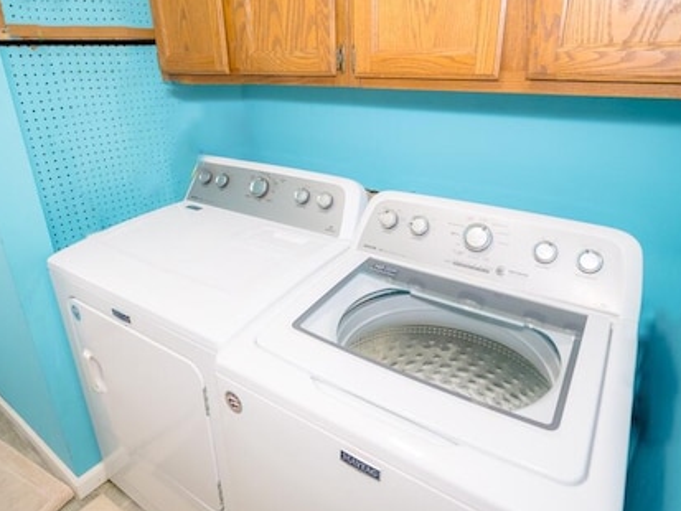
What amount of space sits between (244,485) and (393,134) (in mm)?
1200

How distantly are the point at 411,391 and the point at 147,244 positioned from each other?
1004mm

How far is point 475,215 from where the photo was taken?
1276 mm

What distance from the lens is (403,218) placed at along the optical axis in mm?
1373

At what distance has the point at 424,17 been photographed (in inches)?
42.2

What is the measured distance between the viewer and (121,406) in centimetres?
142

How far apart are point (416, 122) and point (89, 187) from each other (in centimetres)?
117

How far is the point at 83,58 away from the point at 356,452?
56.5 inches

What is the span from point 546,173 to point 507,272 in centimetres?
38

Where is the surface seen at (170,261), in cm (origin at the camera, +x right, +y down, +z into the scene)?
(-53, 2, 134)

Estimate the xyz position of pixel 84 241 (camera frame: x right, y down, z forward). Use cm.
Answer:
(-87, -5, 146)

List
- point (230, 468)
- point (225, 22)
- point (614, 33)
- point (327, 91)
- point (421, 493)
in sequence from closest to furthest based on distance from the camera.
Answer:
point (421, 493) → point (614, 33) → point (230, 468) → point (225, 22) → point (327, 91)

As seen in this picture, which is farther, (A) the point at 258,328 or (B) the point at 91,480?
(B) the point at 91,480

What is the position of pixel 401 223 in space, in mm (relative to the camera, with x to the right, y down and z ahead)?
(180, -99, 1373)

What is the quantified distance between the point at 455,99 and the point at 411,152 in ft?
0.76

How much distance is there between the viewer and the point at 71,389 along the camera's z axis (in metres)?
1.61

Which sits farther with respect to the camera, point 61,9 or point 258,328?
point 61,9

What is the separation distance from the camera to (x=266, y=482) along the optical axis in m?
1.03

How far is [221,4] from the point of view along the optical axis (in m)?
1.31

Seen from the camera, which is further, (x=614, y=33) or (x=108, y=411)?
(x=108, y=411)

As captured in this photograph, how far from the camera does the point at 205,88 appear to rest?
70.1 inches

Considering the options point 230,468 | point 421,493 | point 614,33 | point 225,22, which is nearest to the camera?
point 421,493

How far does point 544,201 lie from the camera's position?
4.66ft
